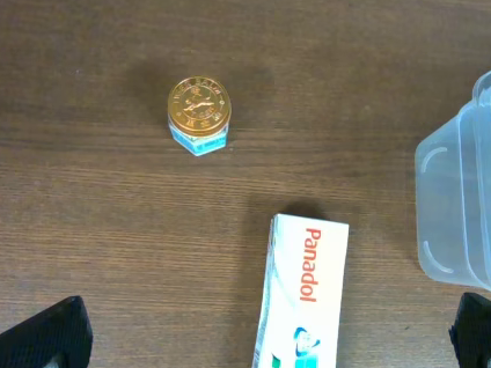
In the eye-in-hand camera, the up/down gap between the gripper's aim and the gold lid is 0.8 cm up.
Ignoring sideways offset, the gold lid is ahead of the fingertips along the gripper's axis by 16.3 cm.
The photo places the white Panadol box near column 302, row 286 at a depth of 24.1 cm.
Centering the tool tip on the gold lid calls for a sideways translation of 4.9 cm to the left.
